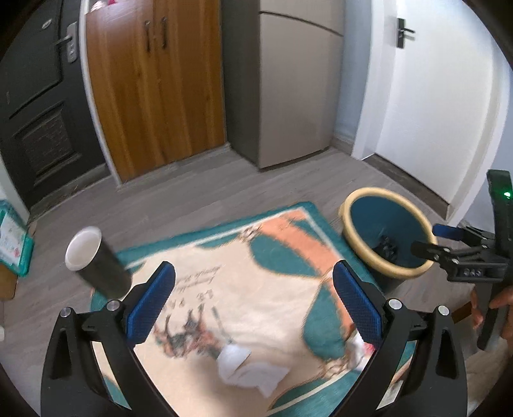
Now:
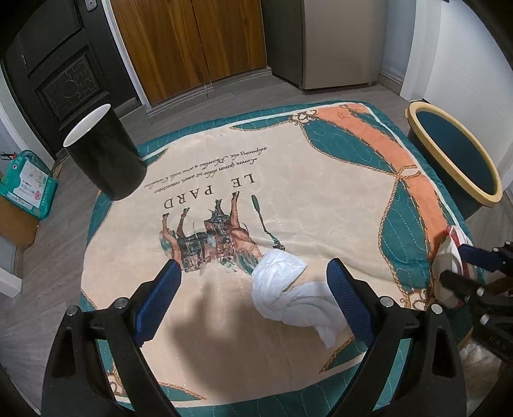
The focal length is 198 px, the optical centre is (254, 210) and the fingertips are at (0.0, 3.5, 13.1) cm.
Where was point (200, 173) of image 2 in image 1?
[174, 289]
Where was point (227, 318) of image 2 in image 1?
[203, 384]
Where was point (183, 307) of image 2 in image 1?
[173, 379]
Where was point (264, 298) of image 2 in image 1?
[224, 373]
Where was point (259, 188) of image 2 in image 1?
[217, 301]
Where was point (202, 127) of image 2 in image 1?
[171, 243]
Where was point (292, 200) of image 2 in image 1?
[240, 309]
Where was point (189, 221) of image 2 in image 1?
[172, 325]
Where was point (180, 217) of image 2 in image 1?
[165, 322]
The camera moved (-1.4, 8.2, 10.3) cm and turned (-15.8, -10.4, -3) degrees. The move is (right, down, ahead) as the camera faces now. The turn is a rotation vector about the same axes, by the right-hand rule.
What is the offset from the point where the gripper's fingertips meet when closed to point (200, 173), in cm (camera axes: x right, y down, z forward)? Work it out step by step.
Same point in image 1: (174, 289)
Lens distortion: too large to triangulate
Depth by eye ≈ 23.4 cm
Right of the camera ≈ -6.5 cm
Down from the camera ≈ -4.5 cm
From the fingertips = (right, down, depth) - fingertips = (-6.5, -4.5, 23.4) - (0.0, 3.5, 13.1) = (-6.5, -8.0, 10.3) cm
Would closing now pinch that exact spot? no
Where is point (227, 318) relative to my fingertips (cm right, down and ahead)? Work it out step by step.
Same point in image 1: (203, 384)
Lens distortion: too large to triangulate
Depth by eye ≈ 14.6 cm
Right of the camera ≈ -2.2 cm
Down from the camera ≈ 9.0 cm
From the fingertips = (right, down, depth) - fingertips = (-2.2, 9.0, 14.6) - (0.0, 3.5, 13.1) = (-2.2, 5.5, 1.5) cm
Would closing now pinch that exact spot? no
